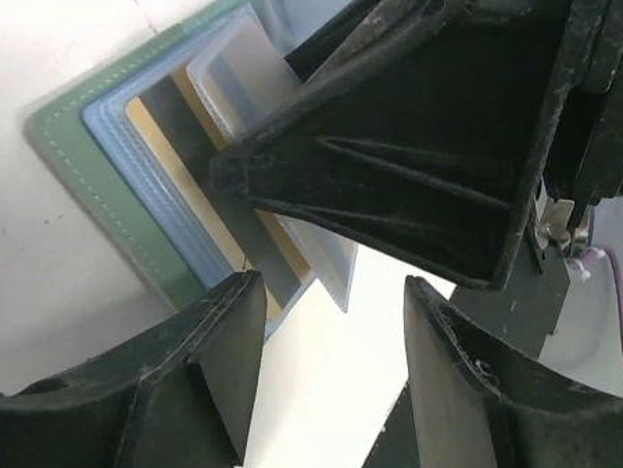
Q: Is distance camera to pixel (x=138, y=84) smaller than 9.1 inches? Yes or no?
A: Yes.
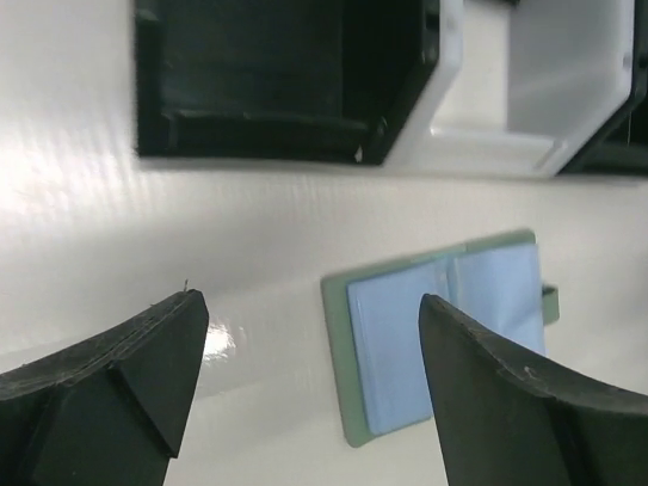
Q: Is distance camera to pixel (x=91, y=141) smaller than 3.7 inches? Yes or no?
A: No.
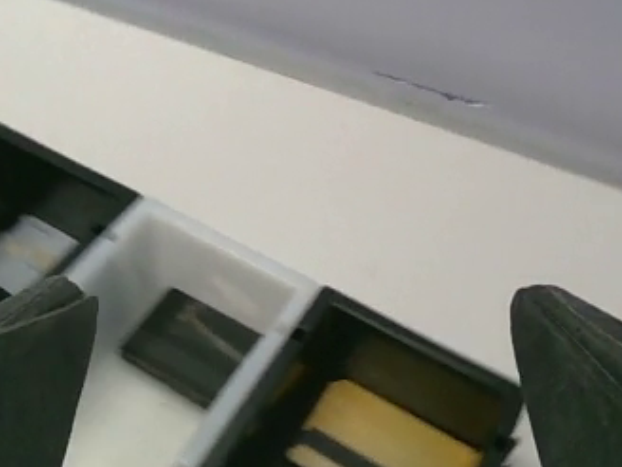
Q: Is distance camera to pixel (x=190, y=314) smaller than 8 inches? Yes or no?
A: No.
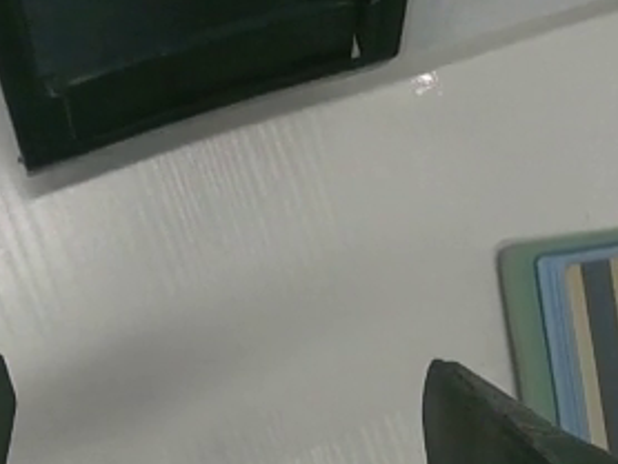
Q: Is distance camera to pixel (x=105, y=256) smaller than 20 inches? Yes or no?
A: Yes.
